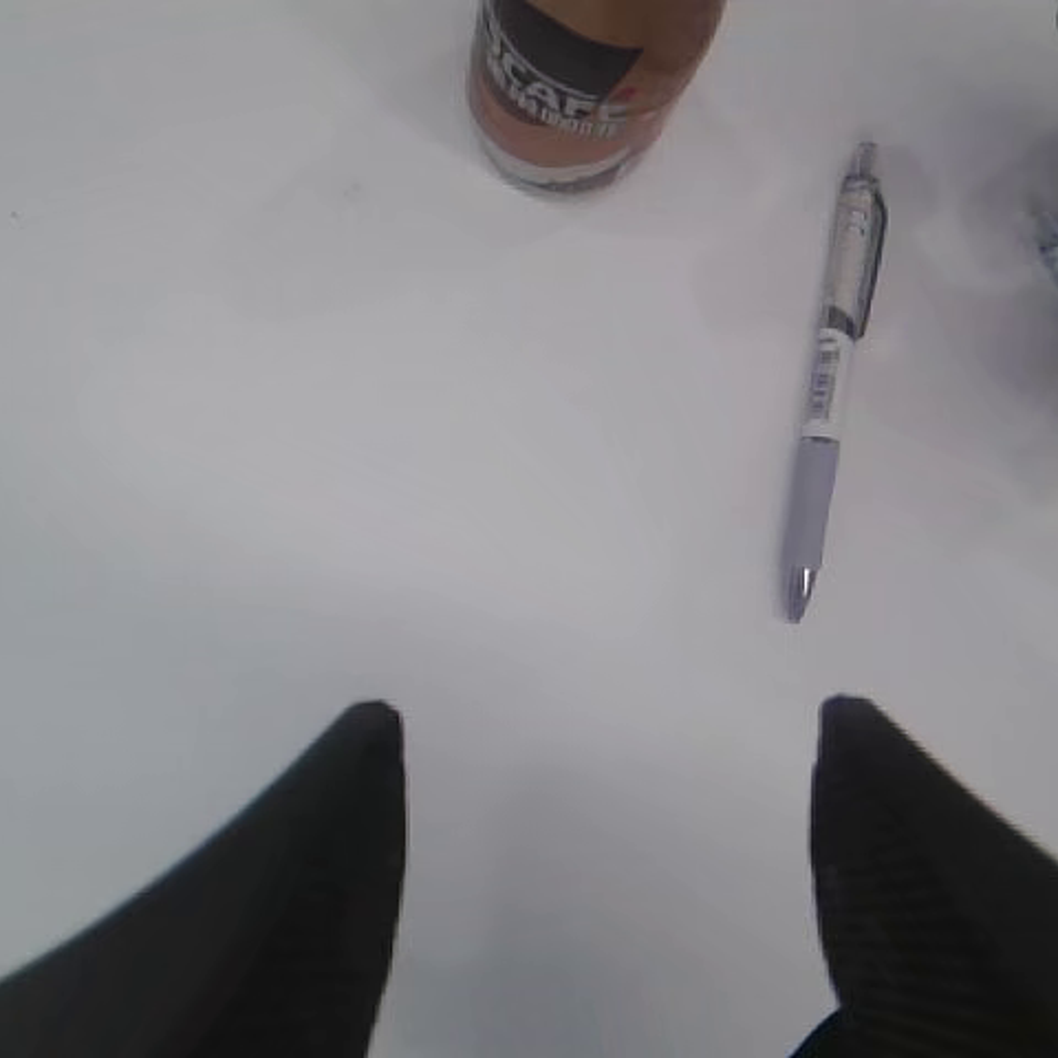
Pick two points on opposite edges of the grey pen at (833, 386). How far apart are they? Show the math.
Physical size ≈ 14.4 cm
Opposite edges: (797, 623), (871, 143)
Apparent size = √((871 − 797)² + (623 − 143)²) = 486 px
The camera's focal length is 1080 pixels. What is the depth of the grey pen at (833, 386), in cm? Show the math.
Distance from the camera = focal length × physical size / apparent size = 1080 × 14.4 / 486 = 32.0 cm
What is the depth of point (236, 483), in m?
0.282
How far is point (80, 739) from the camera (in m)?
0.269
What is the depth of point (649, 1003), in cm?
29.1
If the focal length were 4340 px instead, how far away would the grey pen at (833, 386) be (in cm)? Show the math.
Distance from the camera = focal length × physical size / apparent size = 4340 × 14.4 / 486 = 128.6 cm
